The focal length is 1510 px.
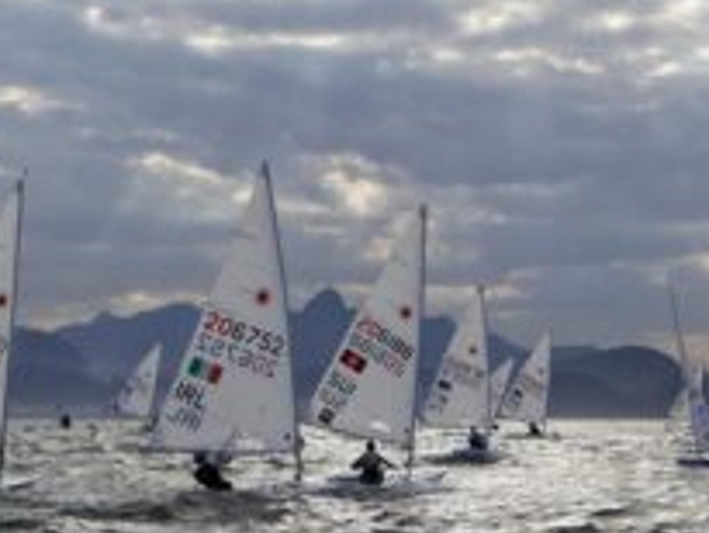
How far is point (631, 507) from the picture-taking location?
119ft

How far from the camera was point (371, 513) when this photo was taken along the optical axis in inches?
1260

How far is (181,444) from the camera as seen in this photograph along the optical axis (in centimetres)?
3428

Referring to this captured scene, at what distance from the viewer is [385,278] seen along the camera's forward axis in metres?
38.0

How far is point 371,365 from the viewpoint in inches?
1481

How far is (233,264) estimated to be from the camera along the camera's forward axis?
3434cm

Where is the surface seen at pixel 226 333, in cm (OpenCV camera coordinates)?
(-291, 154, 3432)

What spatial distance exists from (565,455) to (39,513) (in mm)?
44201

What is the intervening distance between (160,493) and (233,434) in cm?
483

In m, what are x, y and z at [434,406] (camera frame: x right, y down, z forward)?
(3.26, 5.74, 61.50)

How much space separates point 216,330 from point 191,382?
4.28ft

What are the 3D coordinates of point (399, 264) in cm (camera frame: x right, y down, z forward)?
(113, -3, 3801)

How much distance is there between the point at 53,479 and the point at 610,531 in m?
22.0

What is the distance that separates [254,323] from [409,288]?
521 cm

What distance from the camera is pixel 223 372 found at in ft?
113

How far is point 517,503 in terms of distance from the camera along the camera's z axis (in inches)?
1433

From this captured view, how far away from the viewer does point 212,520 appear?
2955 cm

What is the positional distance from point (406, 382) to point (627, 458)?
112 feet

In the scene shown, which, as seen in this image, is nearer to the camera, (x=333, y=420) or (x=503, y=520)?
(x=503, y=520)
